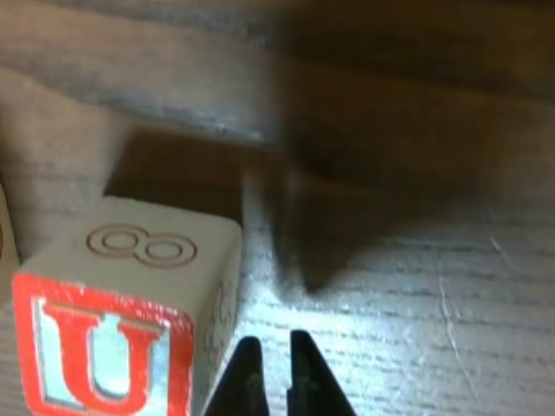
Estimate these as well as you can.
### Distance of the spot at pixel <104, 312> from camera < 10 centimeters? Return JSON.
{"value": true}

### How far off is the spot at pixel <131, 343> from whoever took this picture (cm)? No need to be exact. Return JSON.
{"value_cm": 8}

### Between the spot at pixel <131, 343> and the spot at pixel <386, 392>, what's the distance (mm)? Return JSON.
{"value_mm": 59}

